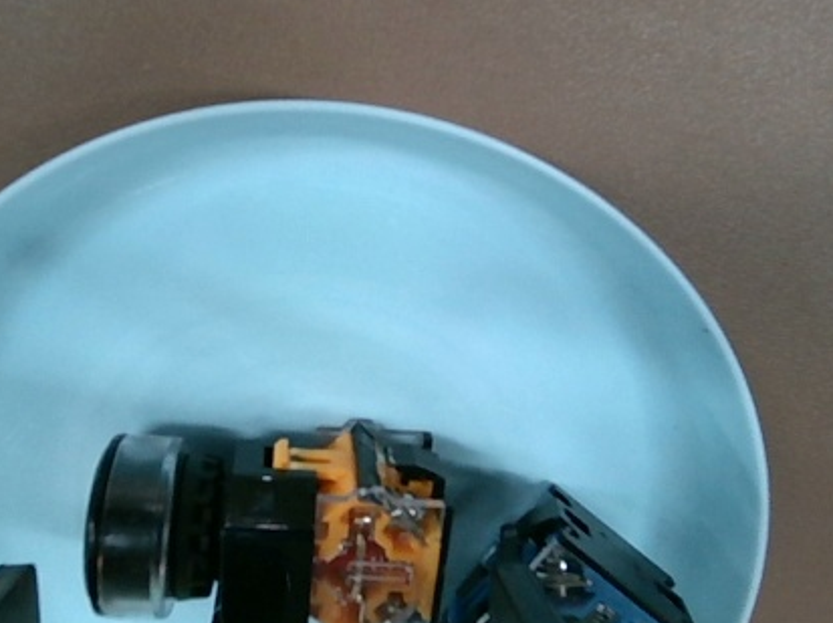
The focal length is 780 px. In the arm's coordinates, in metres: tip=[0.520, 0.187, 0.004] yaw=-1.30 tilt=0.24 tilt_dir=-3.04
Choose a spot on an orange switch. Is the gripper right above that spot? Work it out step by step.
Orange switch: at (271, 541)
Spot straight below the gripper: (267, 578)
Offset right in the image ≈ 0.002 m
Offset up in the image ≈ 0.020 m
Image right, in the arm's axes = (cos(yaw), sin(yaw)) = (cos(-1.30), sin(-1.30)) = (0.267, -0.964)
Image up, in the arm's axes = (-sin(yaw), cos(yaw)) = (0.964, 0.267)
Move = offset right × image right + offset up × image up = 0.002 × (0.267, -0.964) + 0.020 × (0.964, 0.267) = (0.020, 0.003) m
Target = tip + move = (0.520, 0.187) + (0.020, 0.003) = (0.540, 0.190) m
Distance to move = √(0.020² + 0.003²) = 0.02022 m
Lined up (within 0.02 m)? 0.02022 ≥ 0.02, so no
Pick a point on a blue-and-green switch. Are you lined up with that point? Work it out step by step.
Blue-and-green switch: at (598, 593)
Spot straight below the gripper: (267, 578)
Offset right in the image ≈ 0.066 m
Offset up in the image ≈ 0.003 m
Image right, in the arm's axes = (cos(yaw), sin(yaw)) = (cos(-1.30), sin(-1.30)) = (0.267, -0.964)
Image up, in the arm's axes = (-sin(yaw), cos(yaw)) = (0.964, 0.267)
Move = offset right × image right + offset up × image up = 0.066 × (0.267, -0.964) + 0.003 × (0.964, 0.267) = (0.021, -0.063) m
Target = tip + move = (0.520, 0.187) + (0.021, -0.063) = (0.541, 0.124) m
Distance to move = √(0.021² + (-0.063)²) = 0.066 m
Lined up (within 0.02 m)? 0.066 ≥ 0.02, so no
